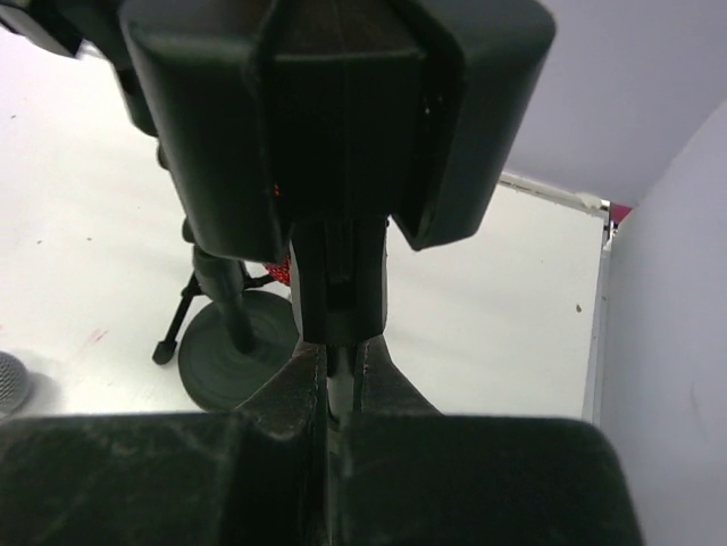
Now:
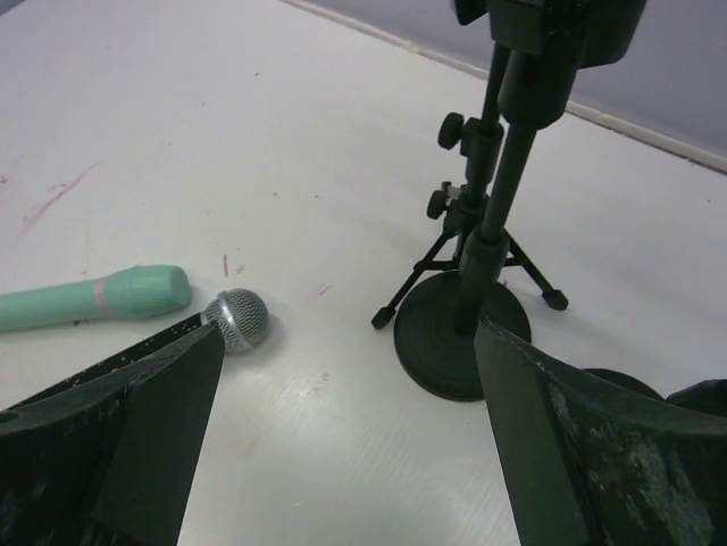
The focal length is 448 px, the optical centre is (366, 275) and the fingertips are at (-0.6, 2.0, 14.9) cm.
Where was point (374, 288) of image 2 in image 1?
[156, 323]
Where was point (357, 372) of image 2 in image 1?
[141, 414]
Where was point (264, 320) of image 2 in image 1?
[21, 383]
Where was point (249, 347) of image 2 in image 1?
[5, 414]
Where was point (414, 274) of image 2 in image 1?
[183, 301]
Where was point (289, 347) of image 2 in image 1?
[62, 402]
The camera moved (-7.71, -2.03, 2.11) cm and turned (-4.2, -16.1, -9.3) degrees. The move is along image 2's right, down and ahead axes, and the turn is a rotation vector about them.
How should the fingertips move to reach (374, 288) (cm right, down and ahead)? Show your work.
In image 1: (156, 323)
Lens distortion: small
Without the rotation = (156, 323) rotated by (4.2, 16.1, 9.3) degrees = (293, 265)
Shift in x = 293 - 374 = -81 px
Pixels from centre = 293 - 366 = -73 px
Depth = (focal length × move right - pixels from centre × move ahead) / shift = (448 × (-7.71) - (-73) × 2.11) / (-81) = (-3454.08 - (-154.03)) / (-81) = -3300.05 / (-81) = 40.7 cm
Right of the camera = (x - centre x) × depth / focal length = (374 - 366) × 40.7 / 448 = 0.7 cm
Down from the camera = (y - centre y) × depth / focal length = (288 - 275) × 40.7 / 448 = 1.2 cm
From the fingertips = (right, down, depth) - fingertips = (0.7, 1.2, 40.7) - (-0.6, 2.0, 14.9) = (1.3, -0.8, 25.8) cm
Is that point where the fingertips would close? no
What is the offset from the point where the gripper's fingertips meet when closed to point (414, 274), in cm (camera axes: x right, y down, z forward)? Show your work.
In image 1: (183, 301)
Lens distortion: small
Without the rotation = (183, 301) rotated by (4.2, 16.1, 9.3) degrees = (318, 249)
Shift in x = 318 - 414 = -96 px
Pixels from centre = 318 - 366 = -48 px
Depth = (focal length × move right - pixels from centre × move ahead) / shift = (448 × (-7.71) - (-48) × 2.11) / (-96) = (-3454.08 - (-101.28)) / (-96) = -3352.8 / (-96) = 34.9 cm
Right of the camera = (x - centre x) × depth / focal length = (414 - 366) × 34.9 / 448 = 3.7 cm
Down from the camera = (y - centre y) × depth / focal length = (274 - 275) × 34.9 / 448 = -0.1 cm
From the fingertips = (right, down, depth) - fingertips = (3.7, -0.1, 34.9) - (-0.6, 2.0, 14.9) = (4.3, -2.1, 20.0) cm
Is that point where the fingertips would close? no
